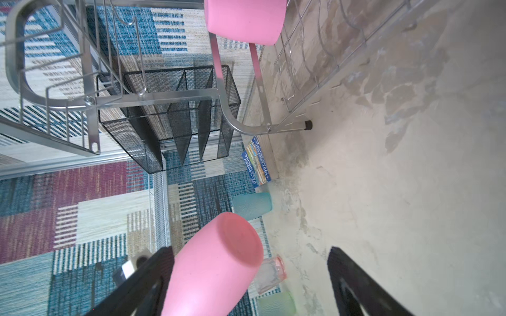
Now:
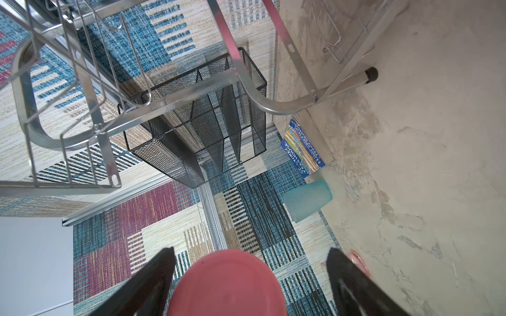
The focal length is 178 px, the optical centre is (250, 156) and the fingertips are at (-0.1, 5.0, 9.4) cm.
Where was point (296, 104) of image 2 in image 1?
[256, 130]
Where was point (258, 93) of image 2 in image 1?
[230, 112]
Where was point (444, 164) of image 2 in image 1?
[334, 195]
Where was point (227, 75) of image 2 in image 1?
[209, 92]
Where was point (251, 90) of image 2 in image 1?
[226, 109]
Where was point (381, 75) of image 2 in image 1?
[314, 128]
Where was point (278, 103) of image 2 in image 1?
[243, 125]
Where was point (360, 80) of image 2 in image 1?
[300, 127]
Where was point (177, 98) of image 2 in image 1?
[163, 97]
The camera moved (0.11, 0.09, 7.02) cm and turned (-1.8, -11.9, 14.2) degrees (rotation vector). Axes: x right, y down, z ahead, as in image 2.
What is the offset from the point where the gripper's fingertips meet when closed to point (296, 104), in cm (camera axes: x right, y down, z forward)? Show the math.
In image 1: (256, 130)
Lens distortion: small
Corrected for the turn = (256, 130) rotated by (1.8, 11.9, -14.2) degrees = (286, 118)
Shift in y = 118 - 104 = 14 px
Pixels from centre = 118 - 156 = -38 px
Depth = (focal length × move down - pixels from centre × move ahead) / shift = (178 × 0.09 - (-38) × 7.02) / 14 = (16.02 - (-266.76)) / 14 = 282.78 / 14 = 20.2 cm
Right of the camera ≈ 5.3 cm
Down from the camera ≈ -5.5 cm
From the fingertips = (right, down, depth) - fingertips = (5.3, -5.5, 20.2) - (-0.1, 5.0, 9.4) = (5.4, -10.5, 10.8) cm
Is that point where the fingertips would close? no
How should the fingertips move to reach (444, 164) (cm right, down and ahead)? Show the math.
In image 1: (334, 195)
Lens distortion: small
Corrected for the turn = (334, 195) rotated by (1.8, 11.9, -14.2) degrees = (392, 165)
Shift in x = 392 - 444 = -52 px
Pixels from centre = 392 - 250 = 142 px
Depth = (focal length × move right - pixels from centre × move ahead) / shift = (178 × 0.11 - 142 × 7.02) / (-52) = (19.58 - 996.84) / (-52) = -977.26 / (-52) = 18.8 cm
Right of the camera = (x - centre x) × depth / focal length = (444 - 250) × 18.8 / 178 = 20.5 cm
Down from the camera = (y - centre y) × depth / focal length = (164 - 156) × 18.8 / 178 = 0.8 cm
From the fingertips = (right, down, depth) - fingertips = (20.5, 0.8, 18.8) - (-0.1, 5.0, 9.4) = (20.6, -4.2, 9.4) cm
Is that point where the fingertips would close? no
